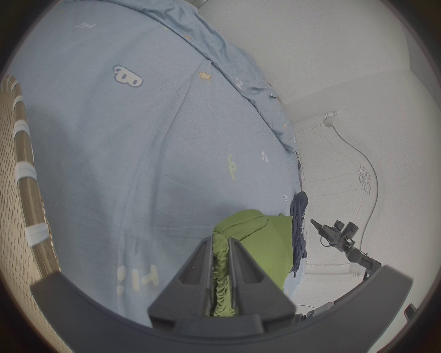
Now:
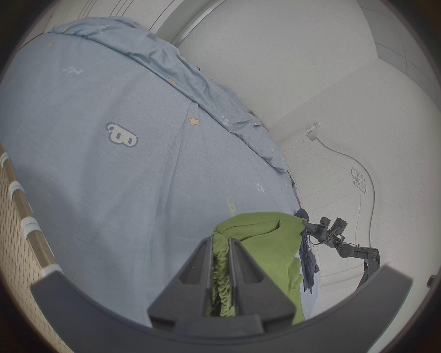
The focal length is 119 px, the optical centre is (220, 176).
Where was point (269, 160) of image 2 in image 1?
[279, 135]
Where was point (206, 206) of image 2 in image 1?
[205, 156]
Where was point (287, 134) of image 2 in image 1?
[303, 115]
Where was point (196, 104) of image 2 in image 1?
[209, 61]
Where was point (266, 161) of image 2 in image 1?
[276, 135]
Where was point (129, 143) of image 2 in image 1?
[134, 84]
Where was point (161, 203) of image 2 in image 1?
[157, 142]
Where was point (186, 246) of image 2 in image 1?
[176, 191]
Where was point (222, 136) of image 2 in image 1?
[233, 97]
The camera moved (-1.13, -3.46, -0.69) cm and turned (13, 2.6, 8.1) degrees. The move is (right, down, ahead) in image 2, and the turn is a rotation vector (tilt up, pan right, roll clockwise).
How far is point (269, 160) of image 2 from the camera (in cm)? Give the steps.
Match in image 1: (279, 135)
Lens distortion: too large to triangulate
Estimated depth ~ 66.3 cm
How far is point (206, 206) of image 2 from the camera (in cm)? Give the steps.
Match in image 1: (205, 156)
Lens distortion: small
Corrected for the turn = (205, 156) rotated by (-13, -2.6, -8.1) degrees = (199, 186)
Parallax in y = 186 - 206 = -20 px
Pixels from centre = 186 - 176 = 10 px
Depth = (focal length * move down - pixels from centre * move ahead) / parallax = (119 * (-3.46) - 10 * (-0.69)) / (-20) = (-411.74 - (-6.9)) / (-20) = -404.84 / (-20) = 20.2 cm
